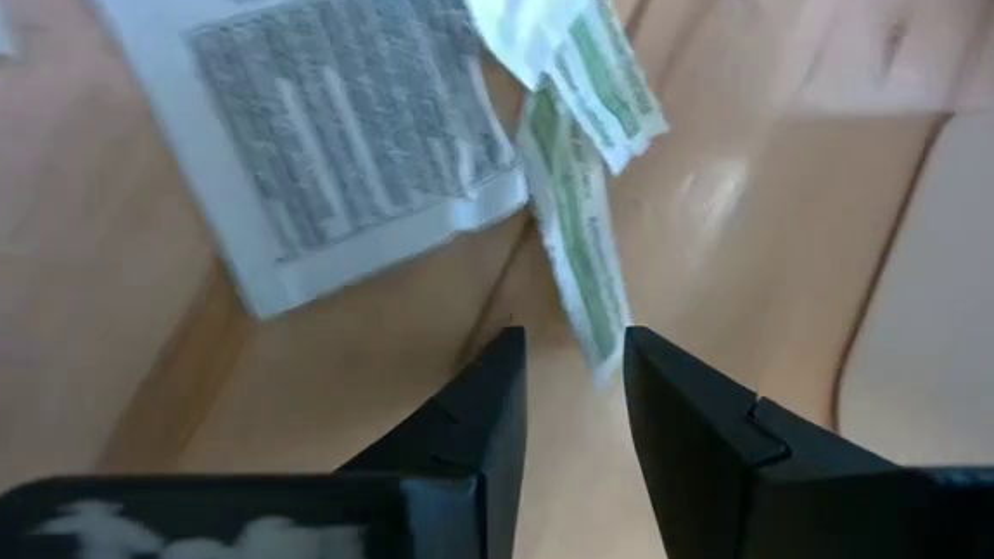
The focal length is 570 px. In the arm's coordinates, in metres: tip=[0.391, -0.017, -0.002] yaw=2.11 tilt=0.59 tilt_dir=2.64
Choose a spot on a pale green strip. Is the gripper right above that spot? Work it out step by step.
Pale green strip: pixel (574, 274)
Going straight down, the gripper lands at: (565, 347)
Error right in the image ≈ 0.000 m
Error up in the image ≈ 0.016 m
Image right, in the arm's axes = (cos(yaw), sin(yaw)) = (cos(2.11), sin(2.11)) = (-0.513, 0.858)
Image up, in the arm's axes = (-sin(yaw), cos(yaw)) = (-0.858, -0.513)
Move = error right · image right + error up · image up = 0.000 · (-0.513, 0.858) + 0.016 · (-0.858, -0.513) = (-0.014, -0.008) m
New position = tip + move = (0.391, -0.017) + (-0.014, -0.008) = (0.377, -0.025) m
Distance to move = √((-0.014)² + (-0.008)²) = 0.016 m
Lined up (within 0.02 m)? 0.016 < 0.02, so yes
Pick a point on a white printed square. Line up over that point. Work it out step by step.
White printed square: pixel (339, 118)
Going straight down, the gripper lands at: (565, 347)
Error right in the image ≈ -0.045 m
Error up in the image ≈ 0.042 m
Image right, in the arm's axes = (cos(yaw), sin(yaw)) = (cos(2.11), sin(2.11)) = (-0.513, 0.858)
Image up, in the arm's axes = (-sin(yaw), cos(yaw)) = (-0.858, -0.513)
Move = error right · image right + error up · image up = -0.045 · (-0.513, 0.858) + 0.042 · (-0.858, -0.513) = (-0.013, -0.060) m
New position = tip + move = (0.391, -0.017) + (-0.013, -0.060) = (0.378, -0.077) m
Distance to move = √((-0.013)² + (-0.060)²) = 0.061 m
Lined up before the move (within 0.02 m)? 0.061 ≥ 0.02, so no
